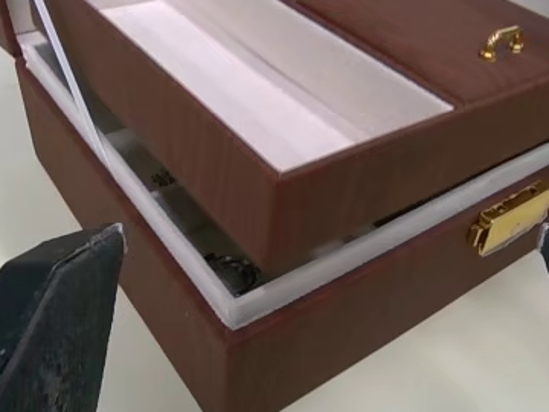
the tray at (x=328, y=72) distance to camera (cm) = 19.8
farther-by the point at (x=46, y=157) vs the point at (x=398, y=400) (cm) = 6.1
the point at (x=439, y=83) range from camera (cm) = 18.6
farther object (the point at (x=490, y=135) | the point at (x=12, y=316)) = point at (x=490, y=135)
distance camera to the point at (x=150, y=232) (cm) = 17.7
